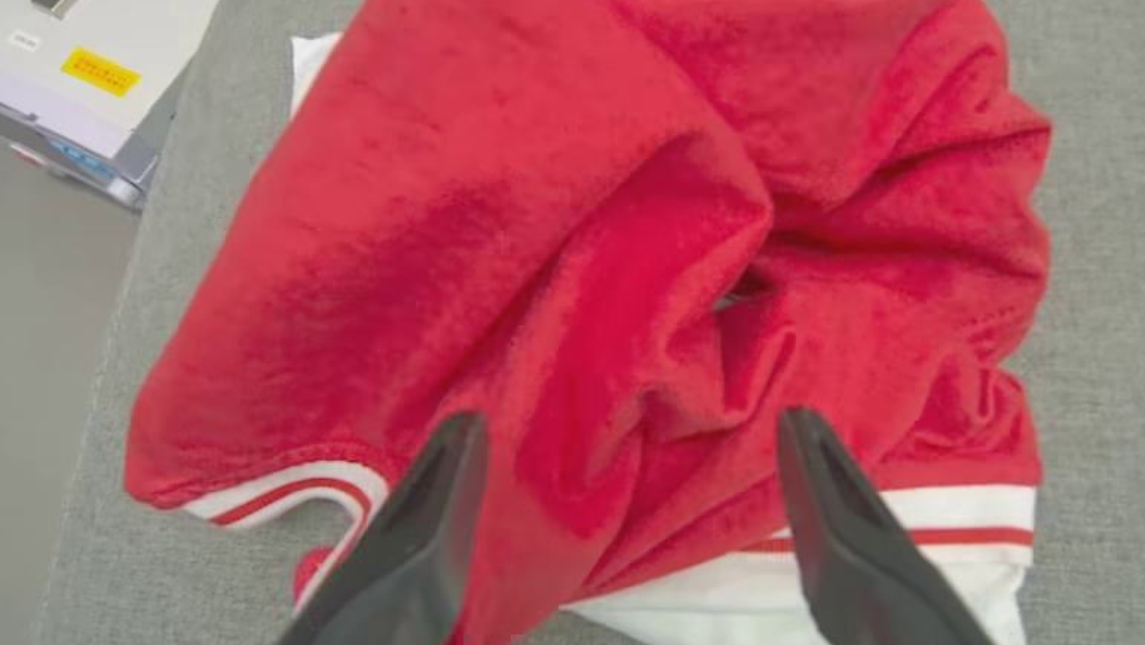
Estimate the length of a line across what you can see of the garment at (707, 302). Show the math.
Actual span: about 17.1 cm
Edges: (195, 297), (1034, 306)
Span in pixels = sqrt((1034 - 195)^2 + (306 - 297)^2) = 839 px
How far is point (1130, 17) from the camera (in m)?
0.20
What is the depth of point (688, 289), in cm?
11.8
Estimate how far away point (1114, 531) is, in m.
0.16
